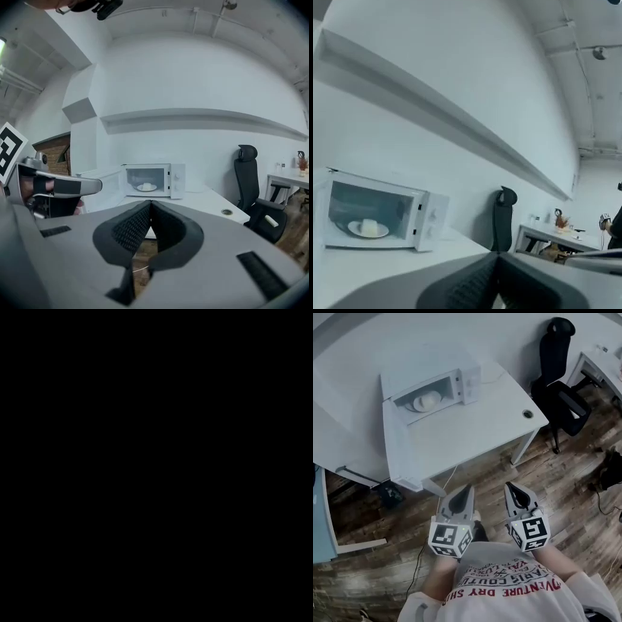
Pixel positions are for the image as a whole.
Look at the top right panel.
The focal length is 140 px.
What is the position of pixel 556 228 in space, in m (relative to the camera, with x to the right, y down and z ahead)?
(1.196, 0.995, 1.534)

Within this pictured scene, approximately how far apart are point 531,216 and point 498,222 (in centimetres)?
103.7

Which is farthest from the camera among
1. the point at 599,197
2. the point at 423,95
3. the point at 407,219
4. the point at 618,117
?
the point at 599,197

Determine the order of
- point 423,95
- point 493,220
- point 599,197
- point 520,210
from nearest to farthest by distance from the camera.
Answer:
1. point 423,95
2. point 493,220
3. point 520,210
4. point 599,197

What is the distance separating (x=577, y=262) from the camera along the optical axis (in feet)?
0.282

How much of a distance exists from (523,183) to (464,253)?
3.810 feet

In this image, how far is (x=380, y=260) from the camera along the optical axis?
14.58 inches

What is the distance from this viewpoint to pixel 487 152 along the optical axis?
1145mm

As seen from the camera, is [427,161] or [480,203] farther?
[480,203]

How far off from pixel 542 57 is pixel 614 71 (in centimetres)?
112.1

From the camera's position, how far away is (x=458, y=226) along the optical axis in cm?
96.3

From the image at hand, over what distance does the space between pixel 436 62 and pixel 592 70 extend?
2218 mm

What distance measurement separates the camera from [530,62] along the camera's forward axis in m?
1.282

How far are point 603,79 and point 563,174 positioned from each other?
69.17 inches

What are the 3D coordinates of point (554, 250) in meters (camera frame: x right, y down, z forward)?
(1.820, 2.068, 2.254)

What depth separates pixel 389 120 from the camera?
2.329 feet

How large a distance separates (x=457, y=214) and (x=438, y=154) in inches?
17.16

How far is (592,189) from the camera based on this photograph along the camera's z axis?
9.351 feet

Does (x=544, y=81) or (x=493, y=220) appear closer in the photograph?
(x=493, y=220)

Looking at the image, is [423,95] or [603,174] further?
[603,174]

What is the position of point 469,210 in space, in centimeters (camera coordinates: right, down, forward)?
(0.7, 42.4, 103.2)

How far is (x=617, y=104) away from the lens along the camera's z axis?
1.661 metres

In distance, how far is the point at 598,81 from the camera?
157.6 cm
